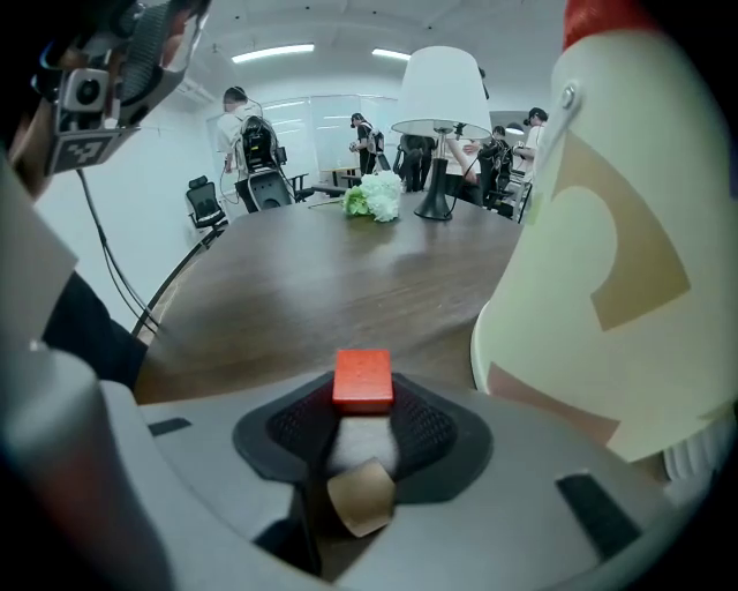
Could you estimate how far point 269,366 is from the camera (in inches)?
4.79

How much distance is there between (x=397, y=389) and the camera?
93mm

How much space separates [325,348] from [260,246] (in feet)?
0.869

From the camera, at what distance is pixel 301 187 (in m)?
2.968

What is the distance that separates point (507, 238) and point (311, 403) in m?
0.448

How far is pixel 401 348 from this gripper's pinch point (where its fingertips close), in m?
0.046

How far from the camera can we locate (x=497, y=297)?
107mm

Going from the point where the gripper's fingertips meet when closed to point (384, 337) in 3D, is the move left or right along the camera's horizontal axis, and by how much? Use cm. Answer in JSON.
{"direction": "right", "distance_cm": 2.1}

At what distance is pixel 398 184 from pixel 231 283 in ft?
1.234

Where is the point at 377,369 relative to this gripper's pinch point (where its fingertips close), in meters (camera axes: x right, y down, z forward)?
(0.013, -0.004, -0.005)

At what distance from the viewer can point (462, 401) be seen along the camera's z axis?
6.2 centimetres

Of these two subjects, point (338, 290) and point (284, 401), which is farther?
point (338, 290)

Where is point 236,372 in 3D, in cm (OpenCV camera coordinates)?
(-10.7, 6.7, 11.5)

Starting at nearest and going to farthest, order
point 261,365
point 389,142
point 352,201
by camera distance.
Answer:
point 261,365
point 352,201
point 389,142

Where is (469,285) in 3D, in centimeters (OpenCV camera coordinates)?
(12.5, -0.6, 19.3)

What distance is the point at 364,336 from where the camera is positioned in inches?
5.69

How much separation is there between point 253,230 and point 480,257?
0.485 metres

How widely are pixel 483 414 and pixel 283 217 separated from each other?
0.525 m

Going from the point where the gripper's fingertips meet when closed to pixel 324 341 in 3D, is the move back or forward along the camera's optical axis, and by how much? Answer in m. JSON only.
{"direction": "forward", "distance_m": 0.035}

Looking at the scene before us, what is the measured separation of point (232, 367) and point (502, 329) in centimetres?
20.4

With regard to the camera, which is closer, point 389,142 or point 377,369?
point 377,369

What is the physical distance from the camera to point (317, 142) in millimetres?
3076

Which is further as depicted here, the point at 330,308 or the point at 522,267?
the point at 330,308

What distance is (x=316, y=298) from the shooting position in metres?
0.182

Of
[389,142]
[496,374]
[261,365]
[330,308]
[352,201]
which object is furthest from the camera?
[389,142]

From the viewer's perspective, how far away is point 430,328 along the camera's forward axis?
0.149m

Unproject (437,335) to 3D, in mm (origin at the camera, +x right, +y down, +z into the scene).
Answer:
(61, 39, 143)
